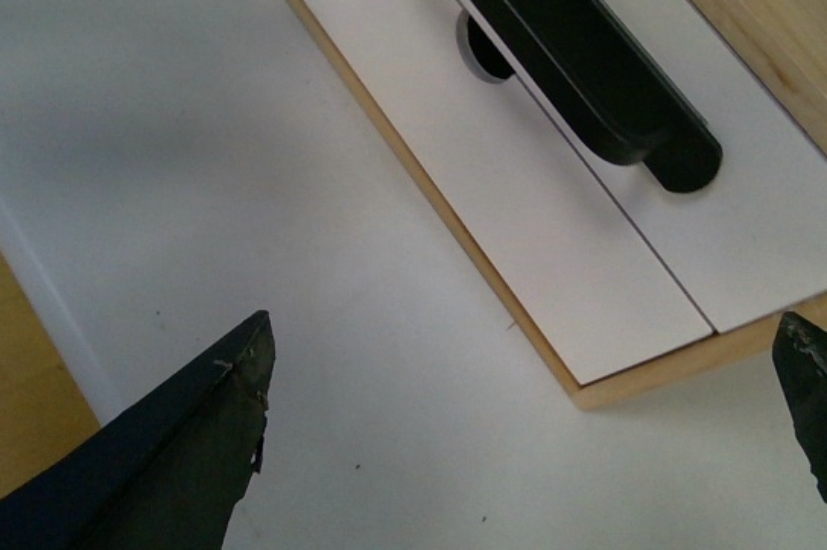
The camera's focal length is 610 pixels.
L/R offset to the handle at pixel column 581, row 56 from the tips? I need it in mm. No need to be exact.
34 to the right
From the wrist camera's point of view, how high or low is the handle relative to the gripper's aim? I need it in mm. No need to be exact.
4 up
